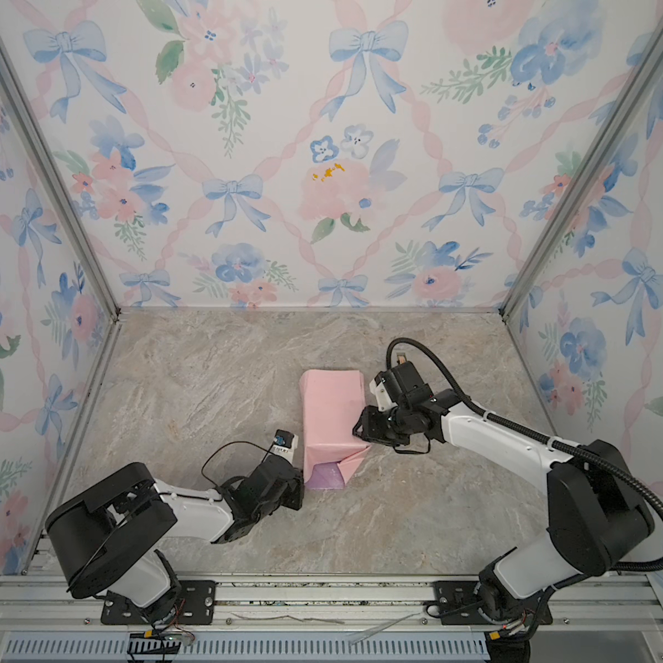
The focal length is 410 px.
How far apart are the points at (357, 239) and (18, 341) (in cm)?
83.0
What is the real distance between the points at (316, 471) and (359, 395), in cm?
19.8
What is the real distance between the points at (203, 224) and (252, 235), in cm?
12.8
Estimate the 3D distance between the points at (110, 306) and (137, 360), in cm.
23.4
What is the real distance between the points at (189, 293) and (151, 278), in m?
0.117
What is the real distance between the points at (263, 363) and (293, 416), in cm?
18.3
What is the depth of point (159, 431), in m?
0.984
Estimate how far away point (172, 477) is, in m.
0.917
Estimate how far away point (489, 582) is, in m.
0.678
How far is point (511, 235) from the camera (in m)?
1.094
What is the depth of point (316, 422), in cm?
92.7
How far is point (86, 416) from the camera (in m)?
1.037
